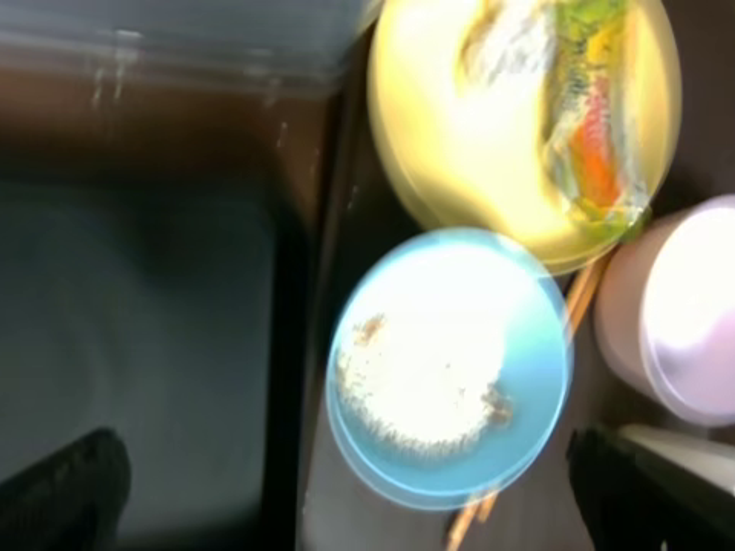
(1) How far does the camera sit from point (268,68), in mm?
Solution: 237 millimeters.
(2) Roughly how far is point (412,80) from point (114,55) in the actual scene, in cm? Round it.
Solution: 14 centimeters.
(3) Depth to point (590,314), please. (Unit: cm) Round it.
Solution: 31 centimeters.
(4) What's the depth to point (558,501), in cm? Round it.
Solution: 30 centimeters.
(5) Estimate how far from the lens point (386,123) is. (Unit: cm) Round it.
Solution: 25 centimeters.
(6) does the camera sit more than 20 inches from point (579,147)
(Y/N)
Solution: N.
